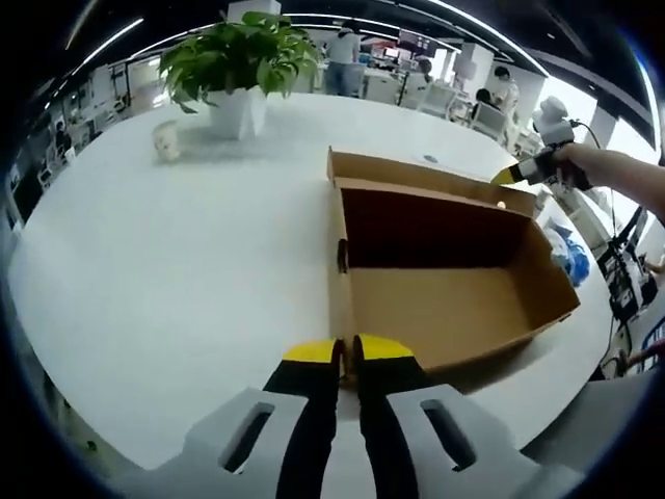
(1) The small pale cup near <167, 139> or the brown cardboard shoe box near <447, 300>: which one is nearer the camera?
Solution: The brown cardboard shoe box
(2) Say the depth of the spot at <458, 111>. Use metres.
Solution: Around 3.076 m
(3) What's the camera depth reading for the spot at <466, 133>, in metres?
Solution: Around 0.816 m
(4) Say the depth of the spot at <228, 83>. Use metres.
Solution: Around 0.302 m
